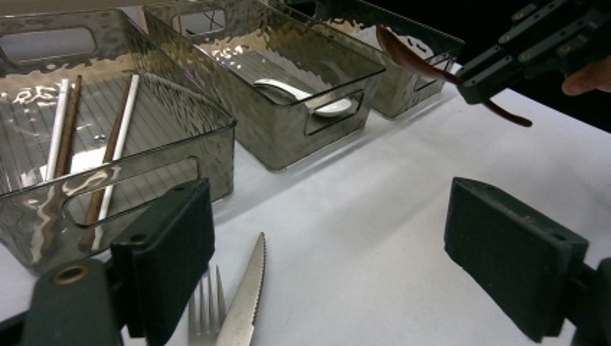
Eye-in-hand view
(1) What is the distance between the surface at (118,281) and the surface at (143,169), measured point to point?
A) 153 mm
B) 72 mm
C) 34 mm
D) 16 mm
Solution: A
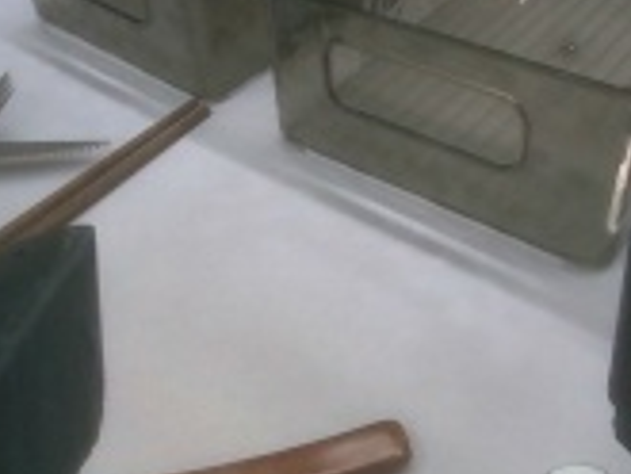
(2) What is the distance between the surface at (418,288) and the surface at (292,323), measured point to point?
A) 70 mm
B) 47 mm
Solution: B
